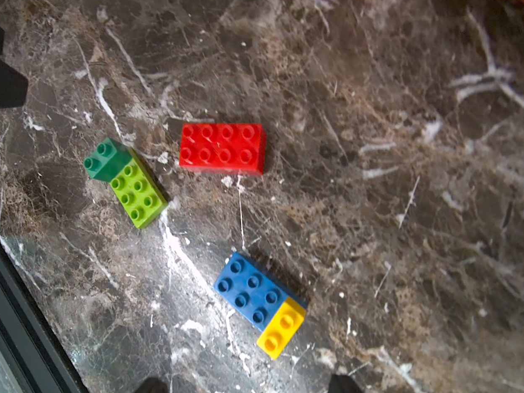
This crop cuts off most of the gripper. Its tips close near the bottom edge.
closest to fingertips? the red lego brick seen at (219, 147) / the yellow brick seen at (288, 318)
Answer: The yellow brick
how far do my fingers have to go to hit the lime-green brick seen at (135, 189), each way
[millimetres] A rough figure will do. Write numbers in words.
Answer: Left: ninety-seven millimetres; up: eleven millimetres; forward: one hundred sixty-four millimetres
